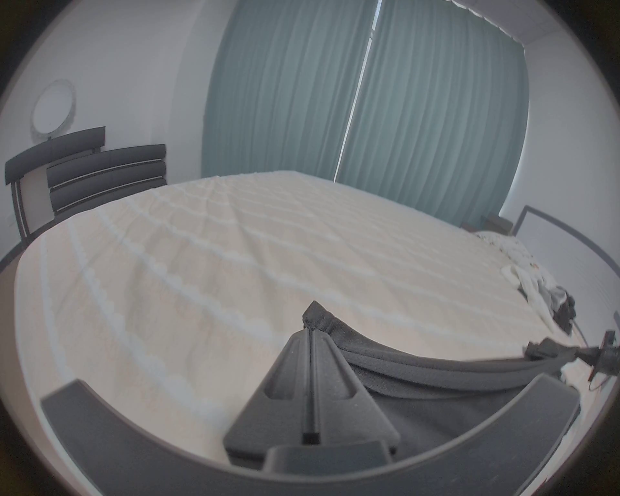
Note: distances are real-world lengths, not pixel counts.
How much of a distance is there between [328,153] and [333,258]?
1.378m

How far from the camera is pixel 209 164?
5.519ft

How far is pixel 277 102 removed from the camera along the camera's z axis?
1.220 meters

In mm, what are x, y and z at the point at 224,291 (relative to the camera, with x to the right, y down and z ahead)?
(-90, 45, 163)

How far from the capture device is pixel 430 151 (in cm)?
109.0

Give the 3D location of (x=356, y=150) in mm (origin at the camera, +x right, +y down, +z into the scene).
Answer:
(403, -831, 1265)

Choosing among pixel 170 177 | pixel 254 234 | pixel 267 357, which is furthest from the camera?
pixel 170 177

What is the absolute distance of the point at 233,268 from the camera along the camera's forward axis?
0.194 meters

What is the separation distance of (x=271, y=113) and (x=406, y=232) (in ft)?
5.232

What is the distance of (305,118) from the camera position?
1248 mm

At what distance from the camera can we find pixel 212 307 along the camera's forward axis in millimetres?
142

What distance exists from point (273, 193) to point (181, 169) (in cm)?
177.0

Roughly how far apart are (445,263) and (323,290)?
0.370 m

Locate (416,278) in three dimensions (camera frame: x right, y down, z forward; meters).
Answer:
(0.192, 0.054, 0.268)

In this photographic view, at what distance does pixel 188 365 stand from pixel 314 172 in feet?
5.174

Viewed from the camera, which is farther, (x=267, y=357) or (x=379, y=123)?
(x=379, y=123)

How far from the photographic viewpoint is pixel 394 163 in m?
1.226

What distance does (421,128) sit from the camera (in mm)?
1028

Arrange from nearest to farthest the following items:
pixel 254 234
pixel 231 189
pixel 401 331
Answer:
pixel 401 331 → pixel 254 234 → pixel 231 189

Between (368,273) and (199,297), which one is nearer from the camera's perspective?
(199,297)

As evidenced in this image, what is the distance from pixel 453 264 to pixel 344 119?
4.552ft

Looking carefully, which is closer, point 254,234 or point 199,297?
point 199,297

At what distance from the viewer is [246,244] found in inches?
9.56
